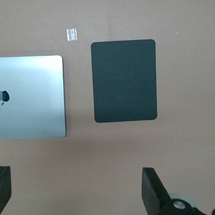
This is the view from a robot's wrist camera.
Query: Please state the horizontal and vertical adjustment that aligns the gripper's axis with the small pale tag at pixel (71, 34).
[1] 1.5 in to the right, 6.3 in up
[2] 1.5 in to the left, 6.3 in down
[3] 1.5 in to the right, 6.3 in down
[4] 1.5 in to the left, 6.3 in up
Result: 4
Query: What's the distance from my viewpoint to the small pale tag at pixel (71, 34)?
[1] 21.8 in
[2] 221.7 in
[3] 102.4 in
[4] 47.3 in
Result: 1
